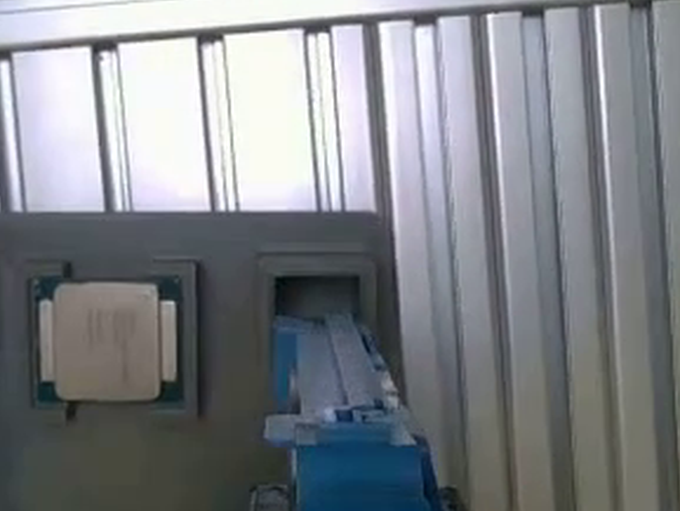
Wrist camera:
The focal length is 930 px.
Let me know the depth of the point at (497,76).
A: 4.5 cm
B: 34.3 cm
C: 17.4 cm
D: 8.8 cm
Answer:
B: 34.3 cm
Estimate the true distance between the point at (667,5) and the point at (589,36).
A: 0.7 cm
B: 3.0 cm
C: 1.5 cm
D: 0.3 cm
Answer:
B: 3.0 cm
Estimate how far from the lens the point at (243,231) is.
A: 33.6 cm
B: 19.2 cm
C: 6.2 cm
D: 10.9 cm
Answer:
A: 33.6 cm
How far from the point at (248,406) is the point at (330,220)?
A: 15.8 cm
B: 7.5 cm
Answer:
B: 7.5 cm
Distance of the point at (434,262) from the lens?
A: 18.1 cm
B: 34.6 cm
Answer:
B: 34.6 cm
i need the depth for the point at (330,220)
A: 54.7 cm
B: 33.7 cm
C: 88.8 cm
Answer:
B: 33.7 cm
